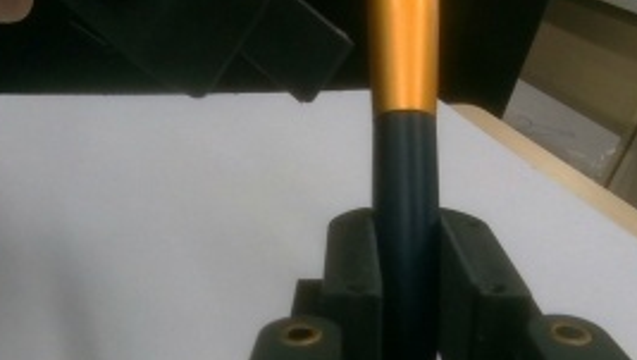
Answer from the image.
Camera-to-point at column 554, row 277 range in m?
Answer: About 0.357 metres.
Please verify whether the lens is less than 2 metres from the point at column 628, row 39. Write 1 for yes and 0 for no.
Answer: 1
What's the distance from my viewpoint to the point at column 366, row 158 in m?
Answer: About 0.464 metres.
